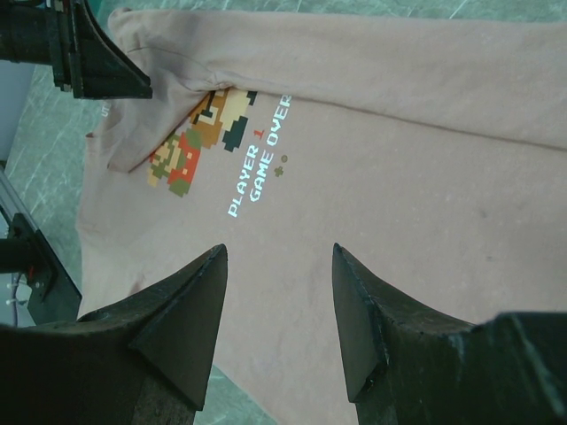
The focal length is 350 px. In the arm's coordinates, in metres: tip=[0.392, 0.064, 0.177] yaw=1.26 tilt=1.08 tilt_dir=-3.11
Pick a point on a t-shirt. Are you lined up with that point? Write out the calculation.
T-shirt: at (402, 141)
Where the gripper would land, going straight down: (392, 249)
Error right in the picture ≈ 0.011 m
Error up in the picture ≈ 0.089 m
Picture right, in the arm's axes = (cos(yaw), sin(yaw)) = (cos(1.26), sin(1.26)) = (0.306, 0.952)
Picture up, in the arm's axes = (-sin(yaw), cos(yaw)) = (-0.952, 0.306)
Move = error right × picture right + error up × picture up = 0.011 × (0.306, 0.952) + 0.089 × (-0.952, 0.306) = (-0.081, 0.038) m
New position = tip + move = (0.392, 0.064) + (-0.081, 0.038) = (0.311, 0.102) m
Distance to move = √((-0.081)² + 0.038²) = 0.089 m
Lined up (within 0.02 m)? 0.089 ≥ 0.02, so no
